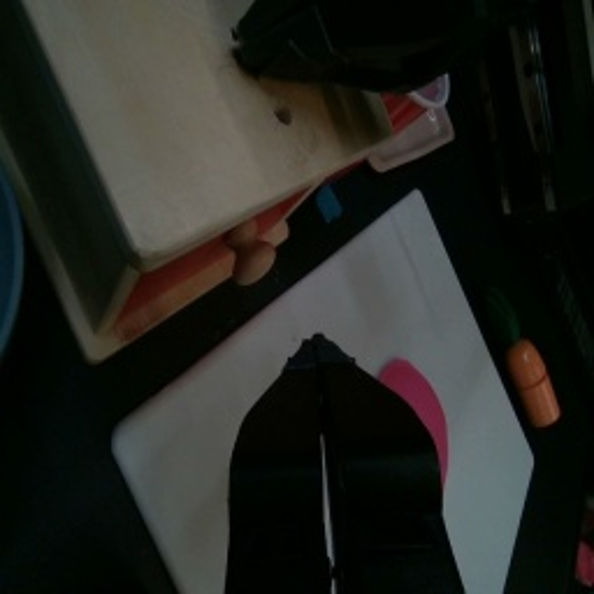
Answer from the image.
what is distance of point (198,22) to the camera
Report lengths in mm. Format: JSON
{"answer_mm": 122}

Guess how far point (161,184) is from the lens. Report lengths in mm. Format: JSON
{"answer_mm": 104}

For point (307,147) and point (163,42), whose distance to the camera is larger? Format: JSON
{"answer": "point (307,147)"}

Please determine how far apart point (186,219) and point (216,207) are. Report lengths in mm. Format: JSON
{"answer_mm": 11}

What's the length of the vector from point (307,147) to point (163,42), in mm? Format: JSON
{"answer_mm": 58}

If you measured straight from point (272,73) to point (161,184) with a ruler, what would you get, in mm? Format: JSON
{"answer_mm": 55}

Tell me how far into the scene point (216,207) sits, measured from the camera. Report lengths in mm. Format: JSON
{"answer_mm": 114}

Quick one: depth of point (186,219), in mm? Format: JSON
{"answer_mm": 107}

